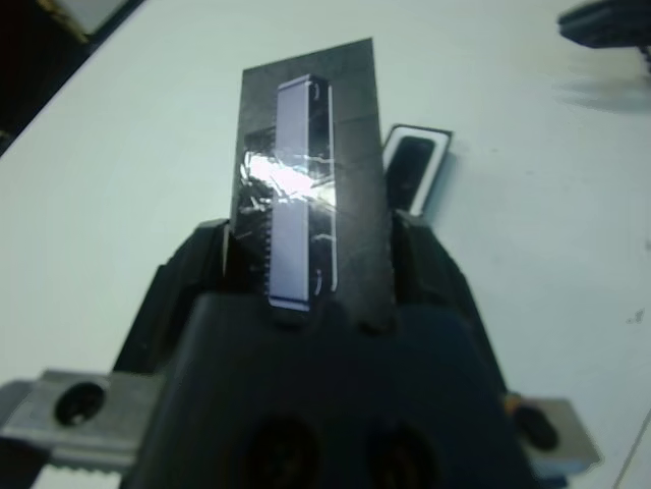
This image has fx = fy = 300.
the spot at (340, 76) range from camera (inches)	4.5
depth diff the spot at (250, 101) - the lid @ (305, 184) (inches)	0.8
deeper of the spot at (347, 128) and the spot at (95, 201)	spot at (95, 201)
